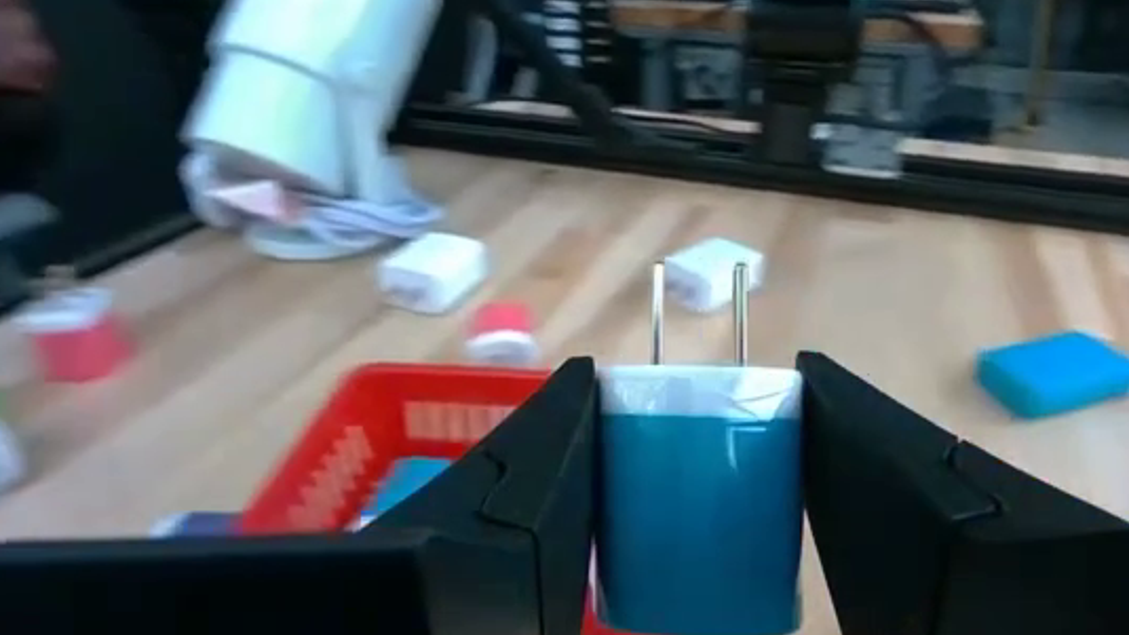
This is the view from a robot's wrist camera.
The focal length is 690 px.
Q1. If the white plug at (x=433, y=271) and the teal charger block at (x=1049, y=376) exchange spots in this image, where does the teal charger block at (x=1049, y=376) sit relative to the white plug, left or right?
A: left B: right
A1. A

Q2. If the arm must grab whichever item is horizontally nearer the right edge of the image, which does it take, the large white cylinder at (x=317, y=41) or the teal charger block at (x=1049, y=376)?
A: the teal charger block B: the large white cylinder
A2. A

